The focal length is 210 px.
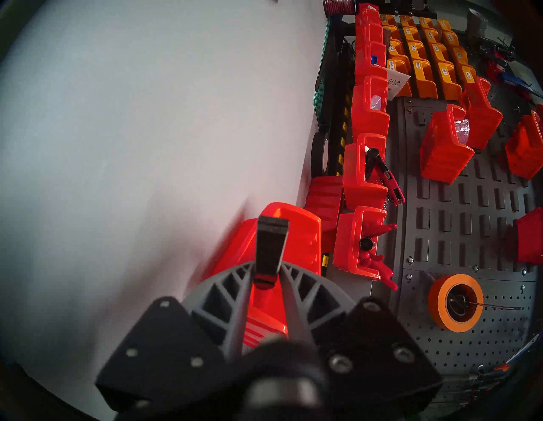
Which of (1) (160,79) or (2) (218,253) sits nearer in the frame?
(1) (160,79)

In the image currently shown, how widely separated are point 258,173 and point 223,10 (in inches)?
5.95

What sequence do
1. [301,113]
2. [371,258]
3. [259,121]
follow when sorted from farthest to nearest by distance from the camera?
[301,113] > [371,258] > [259,121]

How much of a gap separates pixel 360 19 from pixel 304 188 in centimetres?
53.0

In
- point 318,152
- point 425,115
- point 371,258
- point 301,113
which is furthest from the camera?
point 425,115

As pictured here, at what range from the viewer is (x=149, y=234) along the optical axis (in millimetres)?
111

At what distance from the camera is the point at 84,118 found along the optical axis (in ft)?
0.236

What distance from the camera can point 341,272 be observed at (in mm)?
432

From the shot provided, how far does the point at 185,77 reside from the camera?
0.119 meters

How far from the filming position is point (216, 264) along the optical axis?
0.570 ft

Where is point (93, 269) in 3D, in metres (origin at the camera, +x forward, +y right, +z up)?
(0.083, -0.080, -0.028)

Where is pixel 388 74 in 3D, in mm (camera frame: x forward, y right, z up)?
(427, 284, 315)

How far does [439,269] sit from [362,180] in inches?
11.22

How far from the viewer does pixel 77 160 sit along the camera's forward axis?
7.2 centimetres

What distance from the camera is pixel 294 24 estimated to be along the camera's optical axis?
28.0cm

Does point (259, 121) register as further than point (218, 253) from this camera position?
Yes

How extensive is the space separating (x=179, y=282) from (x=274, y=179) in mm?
178

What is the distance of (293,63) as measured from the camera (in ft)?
0.958

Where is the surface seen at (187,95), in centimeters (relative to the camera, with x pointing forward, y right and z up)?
(12.3, -5.1, 7.1)

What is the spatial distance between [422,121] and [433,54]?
0.253m

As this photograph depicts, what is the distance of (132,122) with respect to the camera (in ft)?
0.307

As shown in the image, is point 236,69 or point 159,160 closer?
point 159,160

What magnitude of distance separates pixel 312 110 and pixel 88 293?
46.2 centimetres
